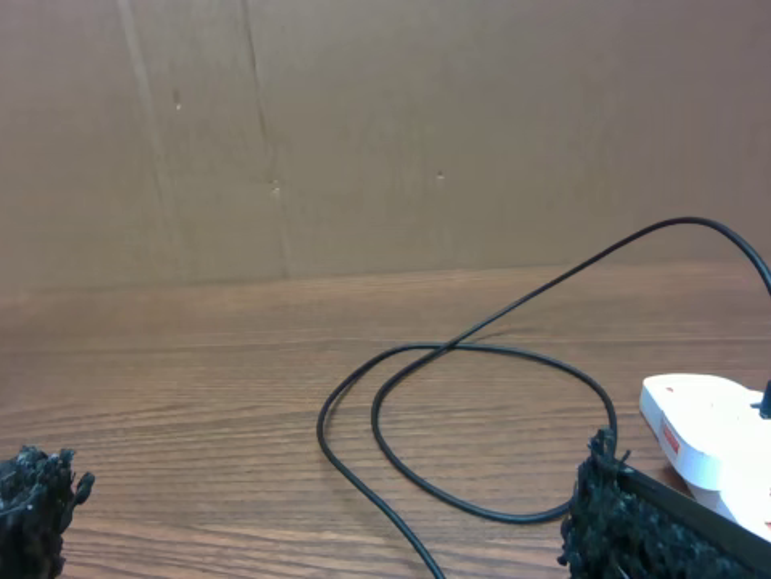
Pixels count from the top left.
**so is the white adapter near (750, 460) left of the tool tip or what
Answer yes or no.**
No.

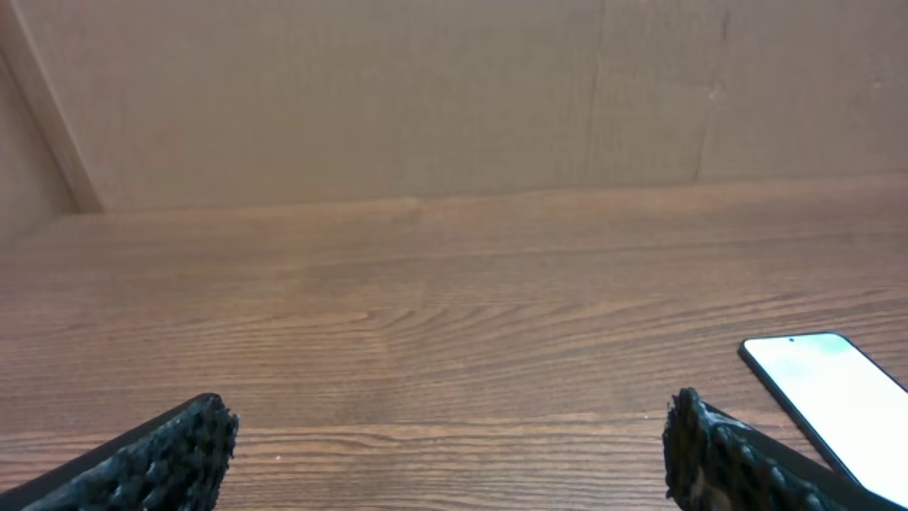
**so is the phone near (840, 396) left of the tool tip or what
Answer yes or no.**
No.

